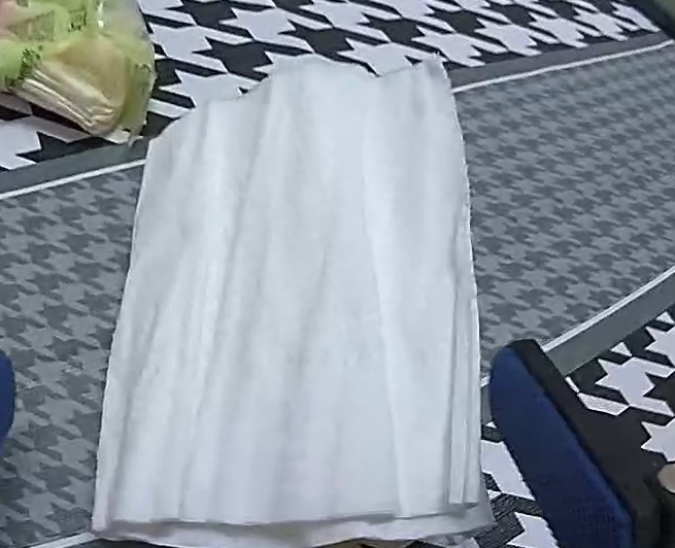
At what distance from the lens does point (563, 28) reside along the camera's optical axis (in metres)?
0.287

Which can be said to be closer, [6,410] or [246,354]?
[6,410]

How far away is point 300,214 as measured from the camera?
0.143 m

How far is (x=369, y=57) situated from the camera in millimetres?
241

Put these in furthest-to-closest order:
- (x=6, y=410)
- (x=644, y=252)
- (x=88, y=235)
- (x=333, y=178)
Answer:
(x=644, y=252), (x=88, y=235), (x=333, y=178), (x=6, y=410)

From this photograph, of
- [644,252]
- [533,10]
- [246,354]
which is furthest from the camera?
[533,10]

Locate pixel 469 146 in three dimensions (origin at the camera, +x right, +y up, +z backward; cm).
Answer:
(4.7, 4.4, -21.9)

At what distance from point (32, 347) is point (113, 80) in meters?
0.089

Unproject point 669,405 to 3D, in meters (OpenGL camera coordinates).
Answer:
(0.099, -0.042, -0.169)

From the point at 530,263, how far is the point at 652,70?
164 millimetres

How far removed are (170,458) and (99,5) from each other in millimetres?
145

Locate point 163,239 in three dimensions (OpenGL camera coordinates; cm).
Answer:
(-4.2, 0.8, -14.9)

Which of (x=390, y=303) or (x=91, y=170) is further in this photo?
(x=91, y=170)

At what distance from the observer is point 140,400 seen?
12.3 cm

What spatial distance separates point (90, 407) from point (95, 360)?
0.043 feet

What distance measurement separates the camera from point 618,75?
0.887 feet

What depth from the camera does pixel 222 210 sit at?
0.487 feet

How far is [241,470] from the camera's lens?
11.4 cm

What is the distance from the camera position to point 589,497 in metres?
0.082

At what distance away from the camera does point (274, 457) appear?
11.4 centimetres

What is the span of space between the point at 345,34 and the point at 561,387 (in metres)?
0.191

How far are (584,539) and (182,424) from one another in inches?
3.01

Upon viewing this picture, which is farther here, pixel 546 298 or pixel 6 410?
pixel 546 298
